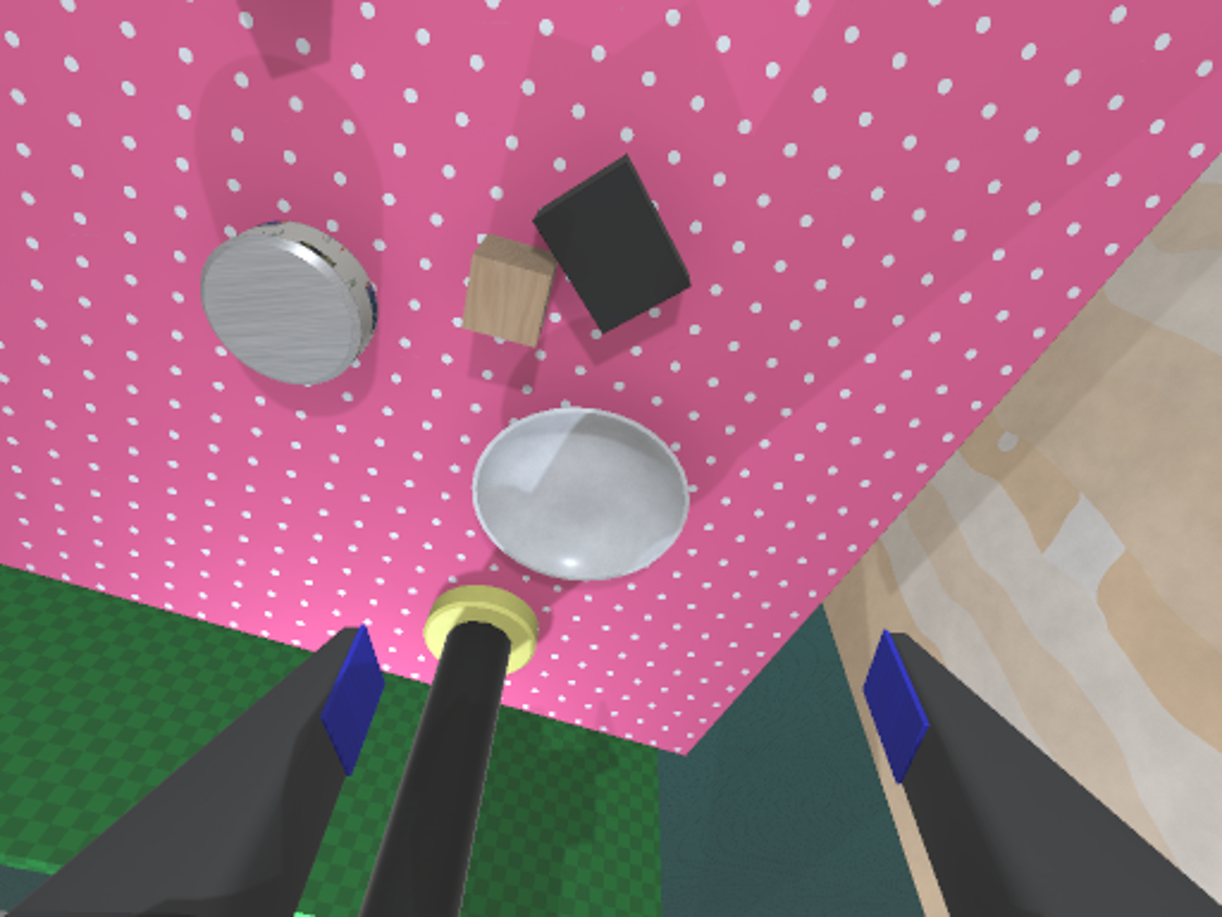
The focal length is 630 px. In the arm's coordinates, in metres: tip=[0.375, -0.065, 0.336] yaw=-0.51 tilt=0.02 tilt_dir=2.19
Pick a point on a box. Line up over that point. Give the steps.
Box: at (614, 244)
Spot straight below the gripper: (632, 250)
Gap right in the image ~ -0.009 m
Gap up in the image ~ 0.002 m
Image right, in the arm's axes = (cos(yaw), sin(yaw)) = (cos(-0.51), sin(-0.51)) = (0.873, -0.488)
Image up, in the arm's axes = (-sin(yaw), cos(yaw)) = (0.488, 0.873)
Move = gap right * image right + gap up * image up = -0.009 * (0.873, -0.488) + 0.002 * (0.488, 0.873) = (-0.007, 0.006) m
Target = tip + move = (0.375, -0.065) + (-0.007, 0.006) = (0.368, -0.059) m
Length of the move = sqrt((-0.007)**2 + 0.006**2) = 0.009 m
Lined up to begin with (within 0.02 m)? 0.009 < 0.02, so yes
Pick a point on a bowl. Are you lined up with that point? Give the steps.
Bowl: at (581, 493)
Spot straight below the gripper: (632, 250)
Gap right in the image ~ -0.033 m
Gap up in the image ~ -0.172 m
Image right, in the arm's axes = (cos(yaw), sin(yaw)) = (cos(-0.51), sin(-0.51)) = (0.873, -0.488)
Image up, in the arm's axes = (-sin(yaw), cos(yaw)) = (0.488, 0.873)
Move = gap right * image right + gap up * image up = -0.033 * (0.873, -0.488) + (-0.172) * (0.488, 0.873) = (-0.113, -0.134) m
Target = tip + move = (0.375, -0.065) + (-0.113, -0.134) = (0.262, -0.199) m
Length of the move = sqrt((-0.113)**2 + (-0.134)**2) = 0.175 m
Lined up (within 0.02 m)? 0.175 >= 0.02, so no
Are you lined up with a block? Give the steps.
Block: at (509, 290)
Spot straight below the gripper: (632, 250)
Gap right in the image ~ -0.061 m
Gap up in the image ~ -0.017 m
Image right, in the arm's axes = (cos(yaw), sin(yaw)) = (cos(-0.51), sin(-0.51)) = (0.873, -0.488)
Image up, in the arm's axes = (-sin(yaw), cos(yaw)) = (0.488, 0.873)
Move = gap right * image right + gap up * image up = -0.061 * (0.873, -0.488) + (-0.017) * (0.488, 0.873) = (-0.062, 0.015) m
Target = tip + move = (0.375, -0.065) + (-0.062, 0.015) = (0.313, -0.050) m
Length of the move = sqrt((-0.062)**2 + 0.015**2) = 0.064 m
Lined up (within 0.02 m)? 0.064 >= 0.02, so no
